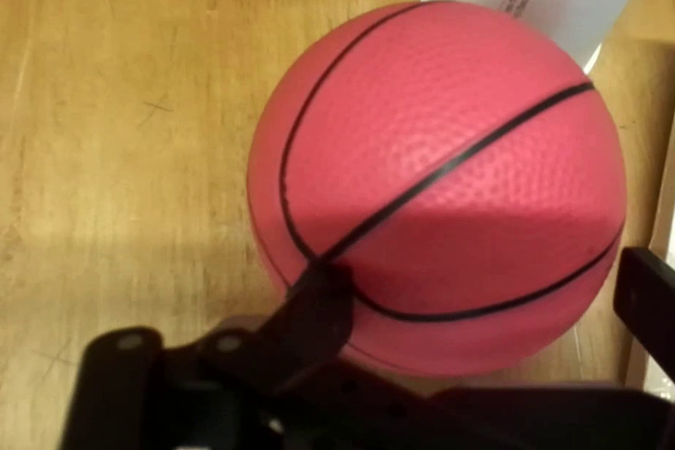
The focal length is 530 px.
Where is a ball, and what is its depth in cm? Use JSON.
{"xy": [437, 160], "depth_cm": 13.1}
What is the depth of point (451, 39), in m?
0.14
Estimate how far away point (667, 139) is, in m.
0.26
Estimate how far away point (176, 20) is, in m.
0.25
